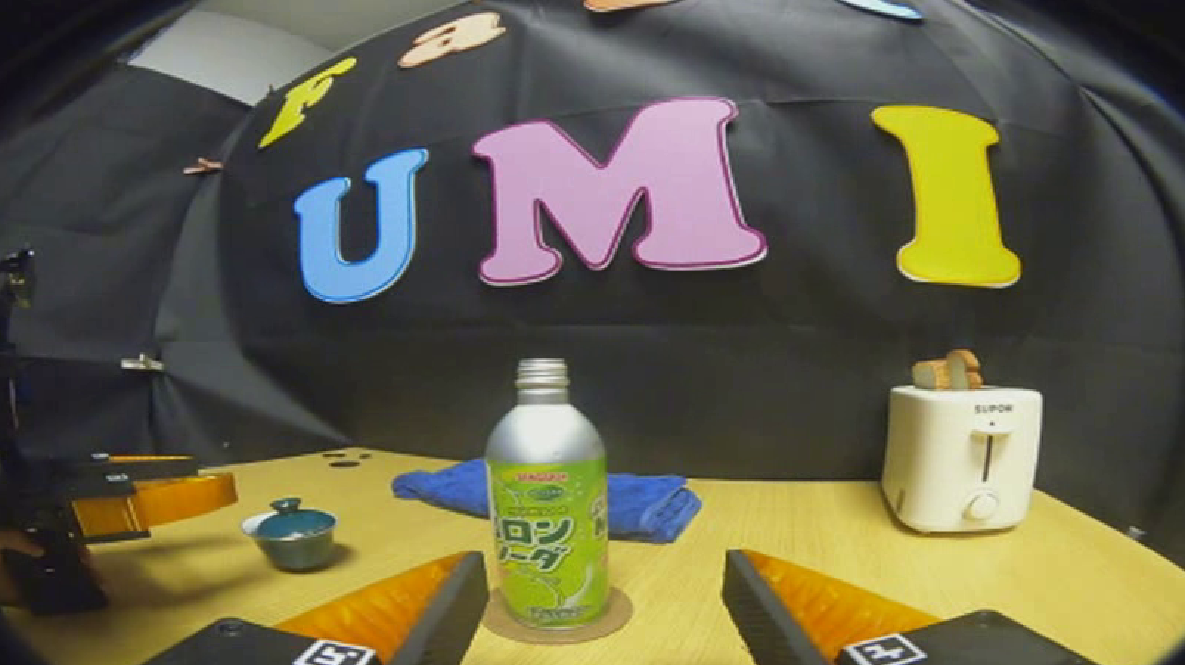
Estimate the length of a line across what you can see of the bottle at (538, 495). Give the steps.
Actual span ≈ 6.7 cm
Endpoints: (489, 500), (606, 490)
Span in the image = √((606 − 489)² + (500 − 490)²) = 117 px
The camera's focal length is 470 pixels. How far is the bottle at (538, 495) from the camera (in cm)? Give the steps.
Distance = focal length × actual span ÷ span in the image = 470 × 6.7 ÷ 117 = 26.9 cm
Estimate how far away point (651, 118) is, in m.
0.519
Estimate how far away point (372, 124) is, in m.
0.619
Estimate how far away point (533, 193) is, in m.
0.586
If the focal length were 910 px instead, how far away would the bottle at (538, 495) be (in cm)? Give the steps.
Distance = focal length × actual span ÷ span in the image = 910 × 6.7 ÷ 117 = 52.1 cm
